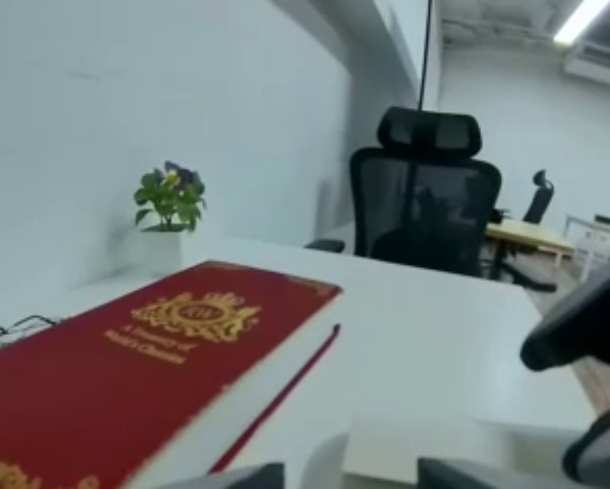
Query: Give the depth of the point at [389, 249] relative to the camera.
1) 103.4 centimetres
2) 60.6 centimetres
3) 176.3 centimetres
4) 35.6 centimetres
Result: 1
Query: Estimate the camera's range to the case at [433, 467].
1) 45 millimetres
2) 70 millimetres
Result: 2
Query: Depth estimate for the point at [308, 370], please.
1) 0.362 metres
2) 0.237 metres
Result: 2
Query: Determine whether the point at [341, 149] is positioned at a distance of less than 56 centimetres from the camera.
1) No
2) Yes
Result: 1
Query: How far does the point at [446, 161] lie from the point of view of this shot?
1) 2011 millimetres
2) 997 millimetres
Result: 2
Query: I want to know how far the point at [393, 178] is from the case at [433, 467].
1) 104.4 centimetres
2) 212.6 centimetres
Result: 1
